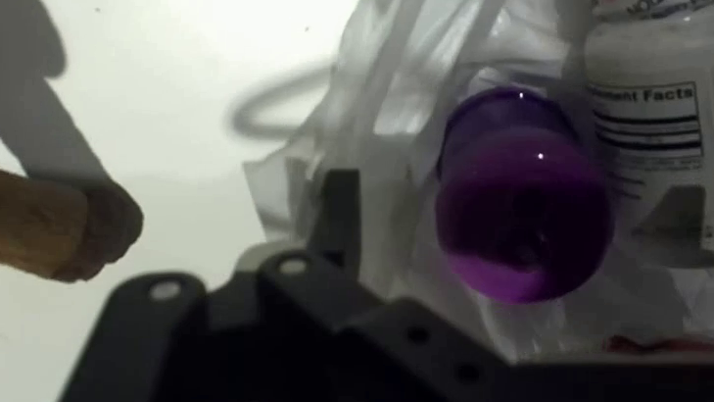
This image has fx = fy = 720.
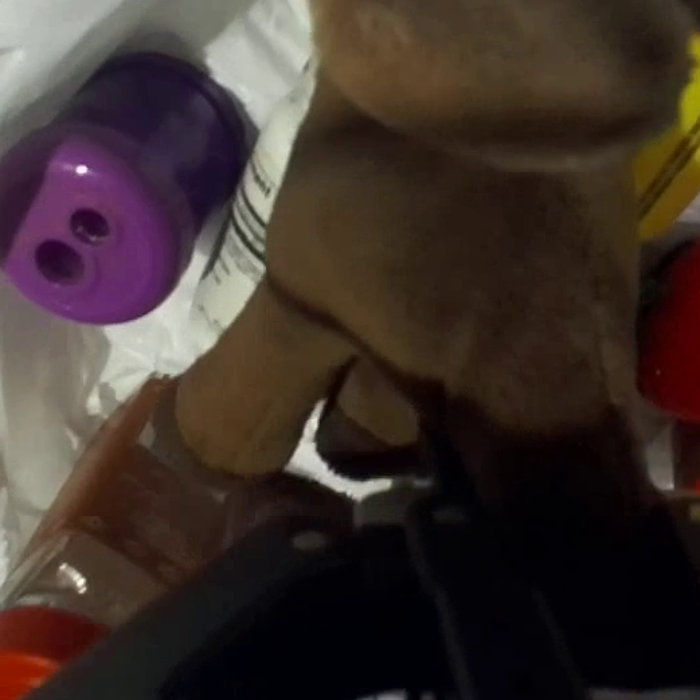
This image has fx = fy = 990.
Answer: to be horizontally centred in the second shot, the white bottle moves right.
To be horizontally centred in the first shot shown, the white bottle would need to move left.
